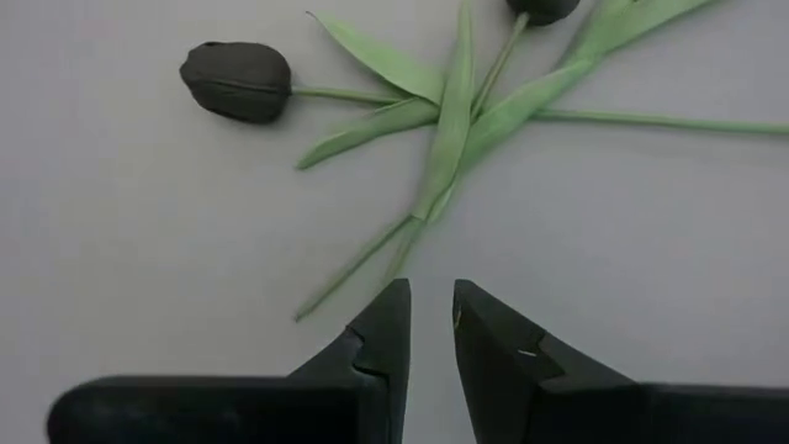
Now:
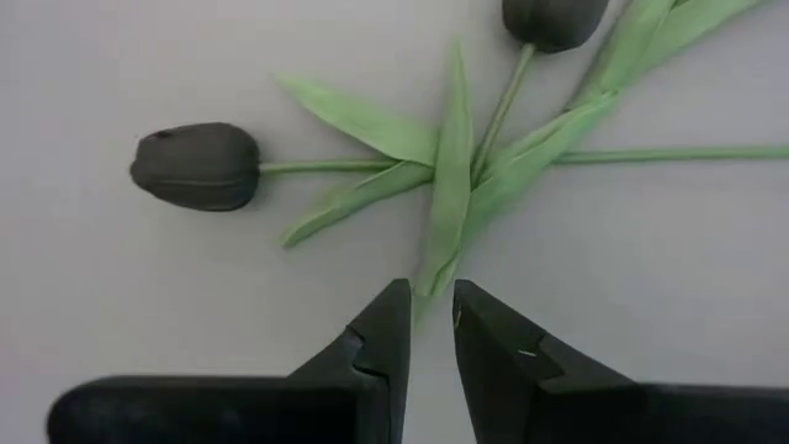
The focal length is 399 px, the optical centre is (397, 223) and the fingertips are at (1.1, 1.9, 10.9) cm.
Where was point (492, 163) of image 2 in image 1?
[487, 110]
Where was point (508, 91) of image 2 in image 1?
[504, 52]
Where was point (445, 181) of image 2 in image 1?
[448, 116]
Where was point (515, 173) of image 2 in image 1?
[509, 113]
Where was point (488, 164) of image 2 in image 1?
[484, 111]
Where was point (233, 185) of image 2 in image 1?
[271, 92]
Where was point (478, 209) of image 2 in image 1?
[475, 141]
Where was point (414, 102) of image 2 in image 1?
[427, 51]
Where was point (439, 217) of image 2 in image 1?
[440, 147]
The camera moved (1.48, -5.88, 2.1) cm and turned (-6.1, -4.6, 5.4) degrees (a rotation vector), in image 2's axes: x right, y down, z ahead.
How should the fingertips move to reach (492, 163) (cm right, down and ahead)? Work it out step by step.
Match in image 1: (487, 110)
Lens distortion: small
With the camera's turn undone = (487, 110) rotated by (6.1, 4.6, -5.4) degrees = (512, 49)
Parallax in y = 49 − 163 = -114 px
Pixels from centre = 49 − 223 = -174 px
Depth = (focal length × move down − pixels from centre × move ahead) ÷ parallax = (399 × (-5.88) − (-174) × 2.1) ÷ (-114) = (-2346.12 − (-365.4)) ÷ (-114) = -1980.72 ÷ (-114) = 17.4 cm
Right of the camera = (x − centre x) × depth ÷ focal length = (492 − 397) × 17.4 ÷ 399 = 4.1 cm
Down from the camera = (y − centre y) × depth ÷ focal length = (163 − 223) × 17.4 ÷ 399 = -2.6 cm
Offset = (right, down, depth) − fingertips = (4.1, -2.6, 17.4) − (1.1, 1.9, 10.9) = (3.0, -4.5, 6.5) cm
Between the fingers? no
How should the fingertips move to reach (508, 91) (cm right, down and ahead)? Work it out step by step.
Match in image 1: (504, 52)
Lens distortion: small
With the camera's turn undone = (504, 52) rotated by (6.1, 4.6, -5.4) degrees = (526, -18)
Parallax in y = -18 − 91 = -109 px
Pixels from centre = -18 − 223 = -241 px
Depth = (focal length × move down − pixels from centre × move ahead) ÷ parallax = (399 × (-5.88) − (-241) × 2.1) ÷ (-109) = (-2346.12 − (-506.1)) ÷ (-109) = -1840.02 ÷ (-109) = 16.9 cm
Right of the camera = (x − centre x) × depth ÷ focal length = (508 − 397) × 16.9 ÷ 399 = 4.7 cm
Down from the camera = (y − centre y) × depth ÷ focal length = (91 − 223) × 16.9 ÷ 399 = -5.6 cm
Offset = (right, down, depth) − fingertips = (4.7, -5.6, 16.9) − (1.1, 1.9, 10.9) = (3.6, -7.5, 6.0) cm
Between the fingers? no
